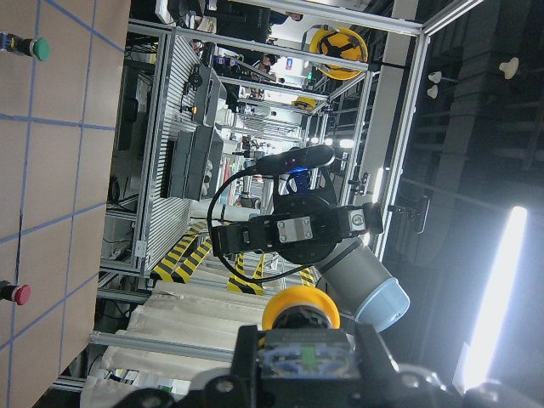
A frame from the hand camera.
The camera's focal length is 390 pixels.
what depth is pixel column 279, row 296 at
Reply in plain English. Pixel column 279, row 296 lies at roughly 196 mm from the camera.
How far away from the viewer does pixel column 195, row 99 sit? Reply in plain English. Seen from the camera, pixel column 195, row 99 lies at a depth of 2469 mm.
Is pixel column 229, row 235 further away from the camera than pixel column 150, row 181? no
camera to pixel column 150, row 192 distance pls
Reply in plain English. From where the picture was taken, pixel column 150, row 192 is about 1852 mm away.
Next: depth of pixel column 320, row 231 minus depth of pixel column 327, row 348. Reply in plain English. The range offset of pixel column 320, row 231 beyond pixel column 327, row 348 is 202 mm.
